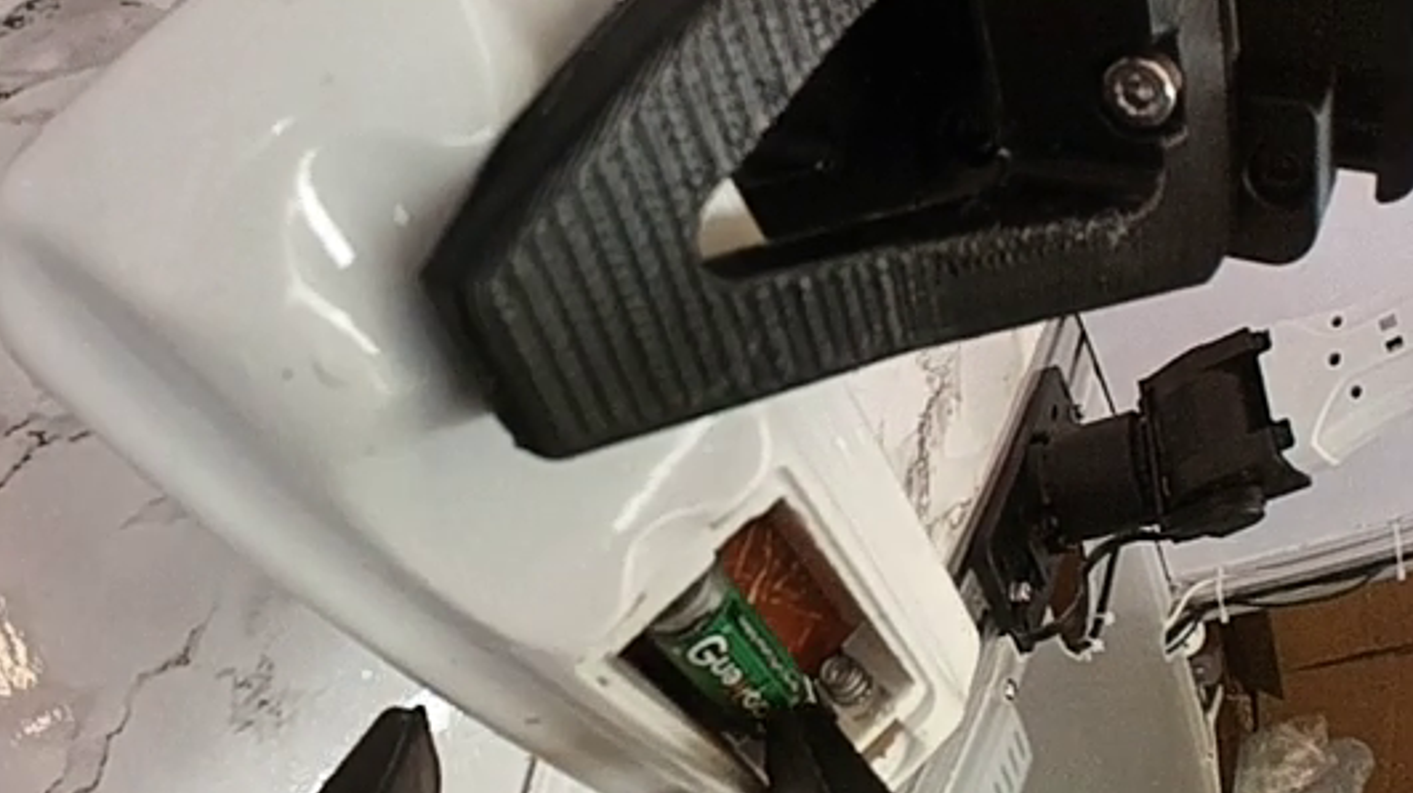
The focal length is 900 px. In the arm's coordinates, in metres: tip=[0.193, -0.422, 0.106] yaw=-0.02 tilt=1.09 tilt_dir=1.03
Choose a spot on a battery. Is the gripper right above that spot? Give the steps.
Battery: pixel (709, 634)
Going straight down, the gripper lands at: (600, 748)
Error right in the image ≈ -0.005 m (as if seen from straight overhead; perspective puts the point's pixel right of the landing spot)
Error up in the image ≈ 0.012 m
Image right, in the arm's axes = (cos(yaw), sin(yaw)) = (cos(-0.02), sin(-0.02)) = (1.000, -0.020)
Image up, in the arm's axes = (-sin(yaw), cos(yaw)) = (0.020, 1.000)
Move = error right * image right + error up * image up = -0.005 * (1.000, -0.020) + 0.012 * (0.020, 1.000) = (-0.005, 0.012) m
Target = tip + move = (0.193, -0.422) + (-0.005, 0.012) = (0.188, -0.410) m
Distance to move = sqrt((-0.005)^2 + 0.012^2) = 0.013 m
Lined up (within 0.02 m)? 0.013 < 0.02, so yes
